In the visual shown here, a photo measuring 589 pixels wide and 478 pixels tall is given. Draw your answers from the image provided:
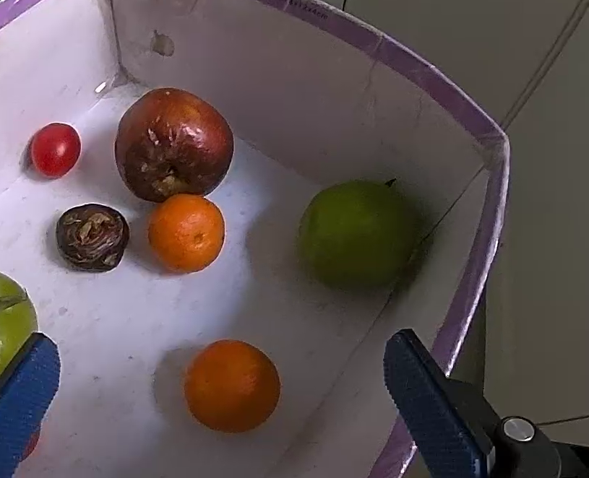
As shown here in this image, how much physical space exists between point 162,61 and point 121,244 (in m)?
0.123

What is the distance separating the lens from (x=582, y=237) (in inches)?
17.53

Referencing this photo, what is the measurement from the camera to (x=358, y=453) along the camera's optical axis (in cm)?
13.0

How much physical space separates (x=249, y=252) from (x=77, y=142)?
0.401 feet

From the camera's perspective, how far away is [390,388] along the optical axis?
0.337 feet

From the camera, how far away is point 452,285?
0.473 ft

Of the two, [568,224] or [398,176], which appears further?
[568,224]

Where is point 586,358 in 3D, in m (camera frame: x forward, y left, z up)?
(0.407, -0.333, -0.134)

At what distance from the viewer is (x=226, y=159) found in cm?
22.1

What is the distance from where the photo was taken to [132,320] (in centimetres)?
21.1

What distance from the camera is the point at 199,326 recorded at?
21.5 cm

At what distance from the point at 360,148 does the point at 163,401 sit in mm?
160

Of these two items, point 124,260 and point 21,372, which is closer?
point 21,372

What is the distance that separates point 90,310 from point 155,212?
6.1 centimetres

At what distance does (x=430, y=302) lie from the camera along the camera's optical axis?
16.0cm

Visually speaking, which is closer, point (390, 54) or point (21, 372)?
point (21, 372)

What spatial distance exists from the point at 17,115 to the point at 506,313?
0.636 metres

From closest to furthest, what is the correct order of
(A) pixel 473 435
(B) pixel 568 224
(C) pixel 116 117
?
(A) pixel 473 435 < (C) pixel 116 117 < (B) pixel 568 224

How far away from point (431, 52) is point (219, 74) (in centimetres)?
39.0

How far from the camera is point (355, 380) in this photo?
0.623 feet

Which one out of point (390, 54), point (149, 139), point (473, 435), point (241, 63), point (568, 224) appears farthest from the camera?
point (568, 224)

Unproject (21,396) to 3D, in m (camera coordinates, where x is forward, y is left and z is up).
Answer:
(0.077, 0.057, -0.035)

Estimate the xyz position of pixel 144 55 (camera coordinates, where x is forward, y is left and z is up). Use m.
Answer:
(0.257, 0.094, 0.118)
